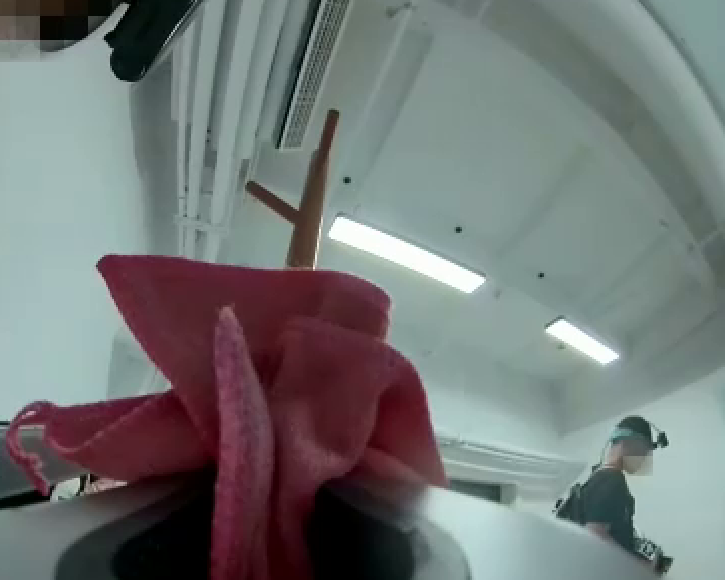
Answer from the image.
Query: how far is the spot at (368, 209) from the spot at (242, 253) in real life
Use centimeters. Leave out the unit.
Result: 124.2
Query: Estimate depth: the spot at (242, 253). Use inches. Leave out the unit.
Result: 106.6
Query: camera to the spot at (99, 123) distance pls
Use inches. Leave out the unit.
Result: 38.3
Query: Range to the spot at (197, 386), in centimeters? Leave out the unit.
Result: 8.0
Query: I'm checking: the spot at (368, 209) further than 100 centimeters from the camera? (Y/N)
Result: Y
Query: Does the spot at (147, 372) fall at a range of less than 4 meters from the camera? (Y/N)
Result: Y
